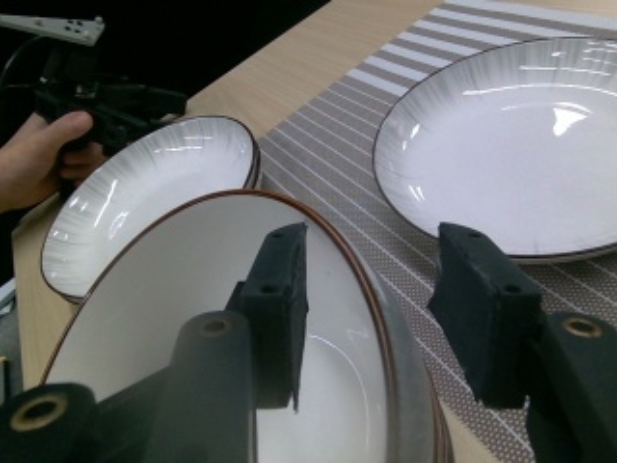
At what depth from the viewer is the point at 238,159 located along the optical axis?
33.6cm

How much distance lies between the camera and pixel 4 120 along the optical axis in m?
0.410

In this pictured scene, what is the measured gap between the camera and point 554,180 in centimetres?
23.4

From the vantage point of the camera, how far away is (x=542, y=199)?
0.745 feet

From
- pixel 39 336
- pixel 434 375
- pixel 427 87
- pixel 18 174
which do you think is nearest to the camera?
pixel 434 375

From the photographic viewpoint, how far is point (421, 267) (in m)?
0.237

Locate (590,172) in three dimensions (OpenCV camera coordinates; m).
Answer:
(0.162, -0.034, 0.228)

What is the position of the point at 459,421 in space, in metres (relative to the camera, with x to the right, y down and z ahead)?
(0.067, 0.084, 0.180)

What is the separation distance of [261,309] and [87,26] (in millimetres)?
408

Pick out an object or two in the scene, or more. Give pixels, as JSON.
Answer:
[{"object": "top bowl", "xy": [162, 290]}]

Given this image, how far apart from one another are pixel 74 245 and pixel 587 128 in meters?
0.381

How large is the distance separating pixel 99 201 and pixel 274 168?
0.157 meters

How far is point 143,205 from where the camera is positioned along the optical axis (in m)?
0.372

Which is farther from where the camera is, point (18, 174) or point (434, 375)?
point (18, 174)

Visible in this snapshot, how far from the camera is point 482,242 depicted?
0.288ft

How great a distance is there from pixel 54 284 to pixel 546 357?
1.049 feet

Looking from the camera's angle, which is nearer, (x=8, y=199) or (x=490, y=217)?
(x=490, y=217)

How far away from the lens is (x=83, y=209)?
0.368 m
